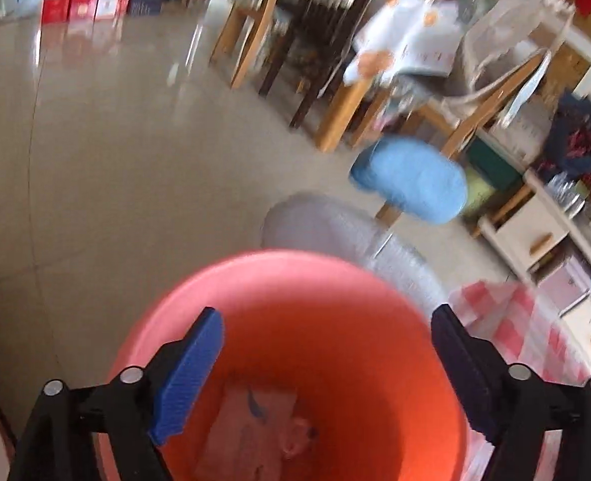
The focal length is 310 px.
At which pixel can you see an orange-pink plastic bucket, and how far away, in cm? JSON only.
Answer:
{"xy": [328, 299], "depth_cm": 21.8}

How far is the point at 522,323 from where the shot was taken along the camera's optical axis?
0.35m

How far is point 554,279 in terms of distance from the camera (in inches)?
40.27

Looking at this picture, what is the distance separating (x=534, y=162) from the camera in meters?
1.10

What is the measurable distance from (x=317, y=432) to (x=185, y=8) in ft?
10.96

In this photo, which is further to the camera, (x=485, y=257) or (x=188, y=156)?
(x=485, y=257)

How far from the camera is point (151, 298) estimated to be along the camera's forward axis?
2.293ft

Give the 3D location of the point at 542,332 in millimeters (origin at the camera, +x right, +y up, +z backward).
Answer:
(375, -149, -352)

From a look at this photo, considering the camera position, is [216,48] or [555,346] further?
[216,48]

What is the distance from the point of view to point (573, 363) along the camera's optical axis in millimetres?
334

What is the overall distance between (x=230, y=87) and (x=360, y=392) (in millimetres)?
1566

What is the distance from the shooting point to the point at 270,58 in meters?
1.39

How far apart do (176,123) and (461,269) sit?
1.33m

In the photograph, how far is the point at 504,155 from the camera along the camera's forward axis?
3.810ft

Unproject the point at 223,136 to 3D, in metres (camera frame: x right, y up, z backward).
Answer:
(-0.296, 0.412, -1.170)

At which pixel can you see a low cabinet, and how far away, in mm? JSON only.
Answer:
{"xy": [554, 238], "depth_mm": 1017}

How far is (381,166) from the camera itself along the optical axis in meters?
0.50

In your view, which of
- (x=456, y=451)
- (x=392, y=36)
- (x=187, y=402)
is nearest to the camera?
(x=187, y=402)

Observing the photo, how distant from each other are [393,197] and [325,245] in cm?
28.7
